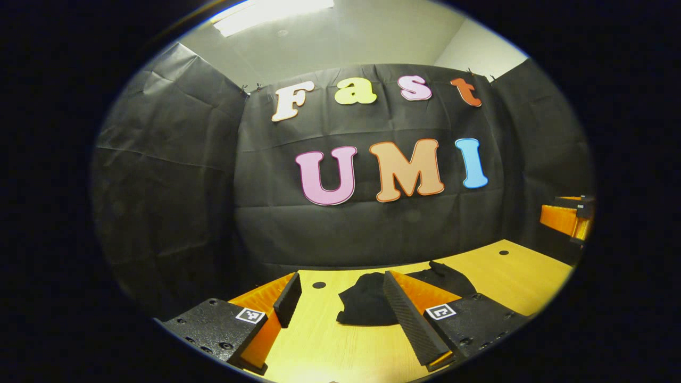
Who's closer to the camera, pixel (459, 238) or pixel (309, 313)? pixel (309, 313)
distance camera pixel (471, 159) 64.5 cm
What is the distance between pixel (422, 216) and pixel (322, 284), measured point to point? 53.1 cm
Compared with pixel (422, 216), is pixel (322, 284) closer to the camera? yes
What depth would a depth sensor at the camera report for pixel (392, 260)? 70.4 cm
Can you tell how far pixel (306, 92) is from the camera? 81.3 cm
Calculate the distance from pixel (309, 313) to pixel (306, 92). 115.8 cm
